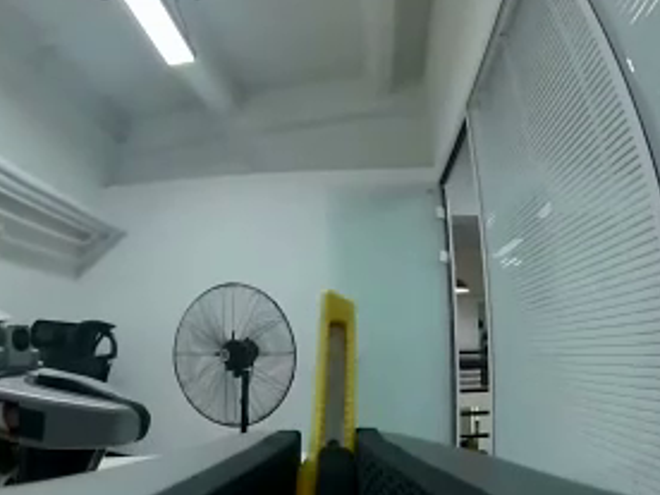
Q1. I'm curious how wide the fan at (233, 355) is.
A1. approx. 0.73 metres

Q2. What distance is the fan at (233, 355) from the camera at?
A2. approx. 1.92 metres

